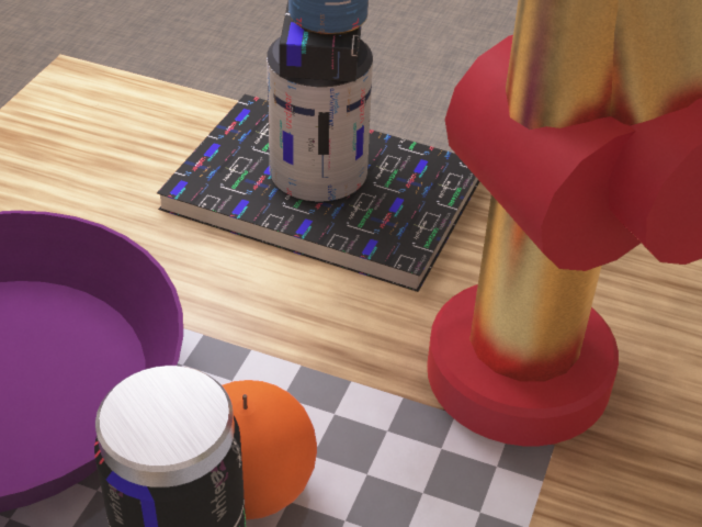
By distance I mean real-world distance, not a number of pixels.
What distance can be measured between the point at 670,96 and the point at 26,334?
441 millimetres

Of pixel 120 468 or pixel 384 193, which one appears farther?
pixel 384 193

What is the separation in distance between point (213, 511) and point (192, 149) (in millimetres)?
438

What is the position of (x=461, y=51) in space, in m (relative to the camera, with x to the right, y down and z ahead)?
(0.260, -0.500, 2.650)

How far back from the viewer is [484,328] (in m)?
0.681

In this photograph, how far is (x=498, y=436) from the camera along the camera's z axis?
68.9 cm

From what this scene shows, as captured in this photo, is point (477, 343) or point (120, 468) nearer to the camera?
point (120, 468)

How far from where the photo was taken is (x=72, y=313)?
0.761m

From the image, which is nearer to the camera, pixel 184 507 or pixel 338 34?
pixel 184 507

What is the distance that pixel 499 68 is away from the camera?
59.7 cm

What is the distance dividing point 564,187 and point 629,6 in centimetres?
9.2

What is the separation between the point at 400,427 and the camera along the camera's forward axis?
70.3cm

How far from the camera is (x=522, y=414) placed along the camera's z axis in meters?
0.672

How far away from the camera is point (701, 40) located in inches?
20.44

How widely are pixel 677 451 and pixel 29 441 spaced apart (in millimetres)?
397

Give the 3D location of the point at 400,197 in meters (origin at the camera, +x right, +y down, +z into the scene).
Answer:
(0.037, -0.050, 0.843)

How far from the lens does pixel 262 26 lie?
2.699m
